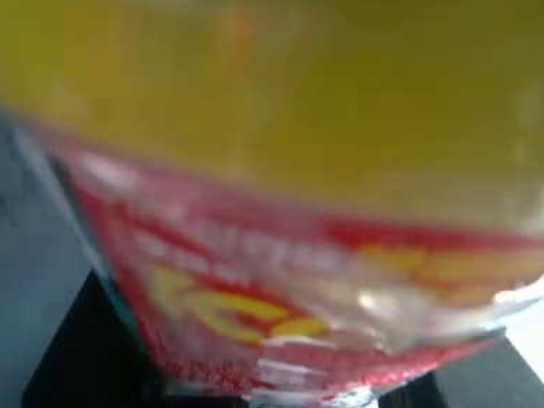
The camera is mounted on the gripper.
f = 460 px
i need the depth for the point at (16, 273)
I need it in inches. No need to be exact.
=> 13 inches
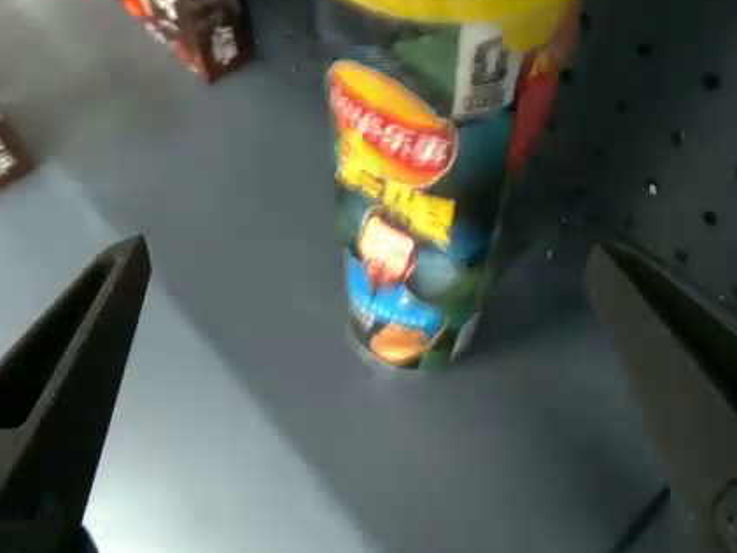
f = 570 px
i need the depth for the point at (207, 20)
I need it in inches. No need to be exact.
=> 15 inches
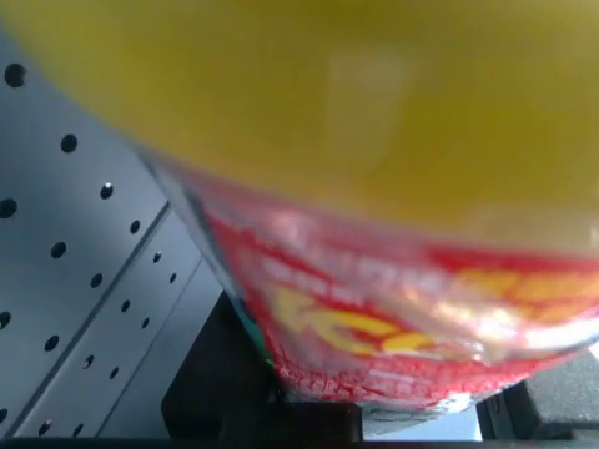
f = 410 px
i need the depth for the point at (70, 211)
I need it in inches. No need to be exact.
=> 5 inches
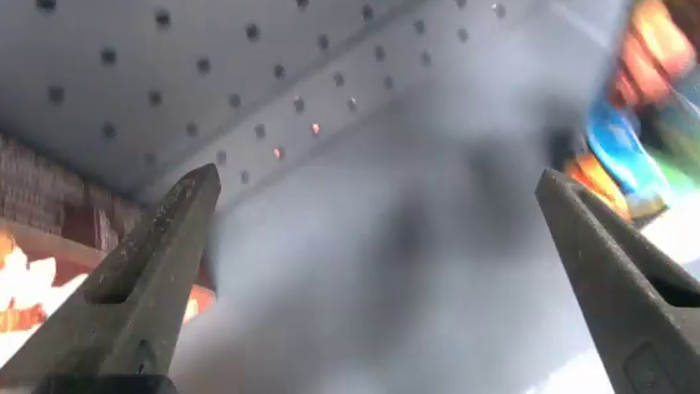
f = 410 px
i need the depth for the point at (361, 197)
I need it in inches. No need to be exact.
=> 9 inches
